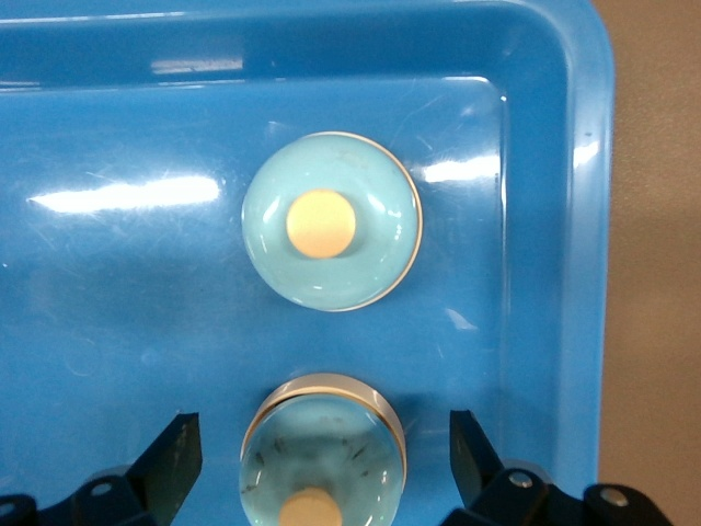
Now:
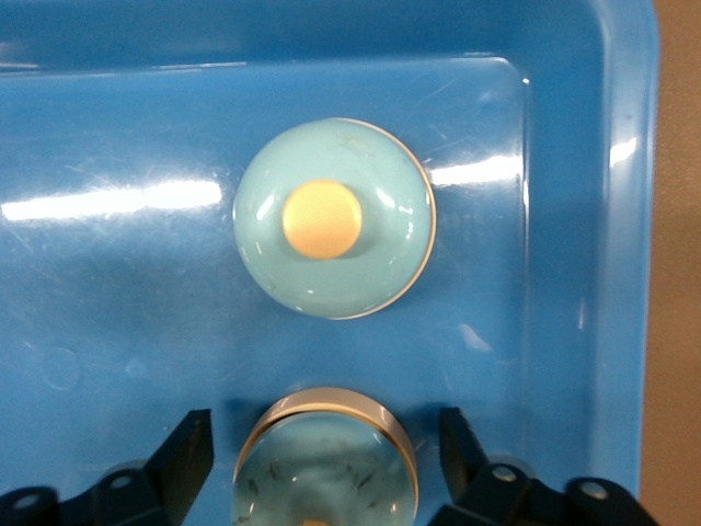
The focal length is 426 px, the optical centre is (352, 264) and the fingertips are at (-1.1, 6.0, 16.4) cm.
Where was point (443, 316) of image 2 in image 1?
[429, 308]
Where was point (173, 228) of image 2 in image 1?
[185, 229]
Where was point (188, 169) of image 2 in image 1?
[199, 175]
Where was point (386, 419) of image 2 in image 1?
[378, 401]
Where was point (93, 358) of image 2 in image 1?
[112, 348]
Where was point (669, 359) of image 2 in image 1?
[631, 347]
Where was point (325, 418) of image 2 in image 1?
[323, 400]
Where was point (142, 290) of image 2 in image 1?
[157, 286]
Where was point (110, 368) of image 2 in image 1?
[127, 357]
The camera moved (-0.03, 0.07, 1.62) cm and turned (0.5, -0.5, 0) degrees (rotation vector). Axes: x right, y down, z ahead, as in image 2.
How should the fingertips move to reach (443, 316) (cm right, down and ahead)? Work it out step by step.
In image 1: (429, 308)
Lens distortion: small
Corrected for the turn = (429, 308) rotated by (-0.5, 0.5, 0) degrees = (433, 312)
Shift in x = 433 - 443 = -10 px
Pixels from centre = 433 - 352 = 81 px
Depth = (focal length * move right - pixels from centre * move ahead) / shift = (426 * (-0.03) - 81 * 1.62) / (-10) = (-12.78 - 131.22) / (-10) = -144 / (-10) = 14.4 cm
Right of the camera = (x - centre x) * depth / focal length = (443 - 352) * 14.4 / 426 = 3.1 cm
Down from the camera = (y - centre y) * depth / focal length = (316 - 264) * 14.4 / 426 = 1.8 cm
Offset = (right, down, depth) - fingertips = (3.1, 1.8, 14.4) - (-1.1, 6.0, 16.4) = (4.2, -4.2, -2.0) cm
Between the fingers? no
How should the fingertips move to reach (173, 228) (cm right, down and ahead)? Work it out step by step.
In image 1: (185, 229)
Lens distortion: small
Corrected for the turn = (185, 229) rotated by (-0.5, 0.5, 0) degrees = (189, 233)
Shift in x = 189 - 173 = 16 px
Pixels from centre = 189 - 352 = -163 px
Depth = (focal length * move right - pixels from centre * move ahead) / shift = (426 * (-0.03) - (-163) * 1.62) / 16 = (-12.78 - (-264.06)) / 16 = 251.28 / 16 = 15.7 cm
Right of the camera = (x - centre x) * depth / focal length = (173 - 352) * 15.7 / 426 = -6.6 cm
Down from the camera = (y - centre y) * depth / focal length = (228 - 264) * 15.7 / 426 = -1.3 cm
Offset = (right, down, depth) - fingertips = (-6.6, -1.3, 15.7) - (-1.1, 6.0, 16.4) = (-5.5, -7.3, -0.7) cm
Between the fingers? no
